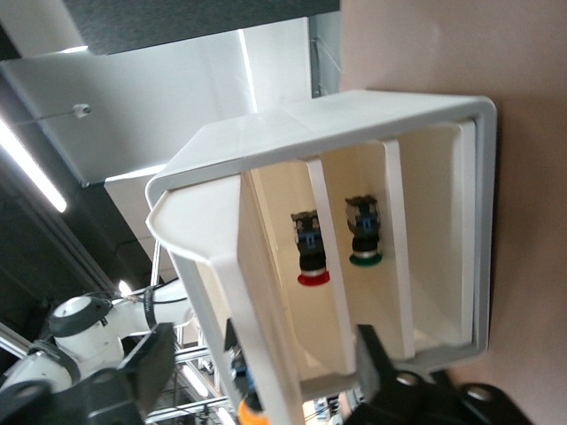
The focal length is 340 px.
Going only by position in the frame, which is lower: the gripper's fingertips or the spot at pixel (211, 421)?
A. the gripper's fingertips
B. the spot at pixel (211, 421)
B
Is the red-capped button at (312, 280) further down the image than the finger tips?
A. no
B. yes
A
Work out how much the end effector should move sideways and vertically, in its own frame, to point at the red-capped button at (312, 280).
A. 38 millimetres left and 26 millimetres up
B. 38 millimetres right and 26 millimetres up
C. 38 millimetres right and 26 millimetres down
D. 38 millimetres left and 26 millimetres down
C
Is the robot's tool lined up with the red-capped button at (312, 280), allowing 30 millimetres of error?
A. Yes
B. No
B
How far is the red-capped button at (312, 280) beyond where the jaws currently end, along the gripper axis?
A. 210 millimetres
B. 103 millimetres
A
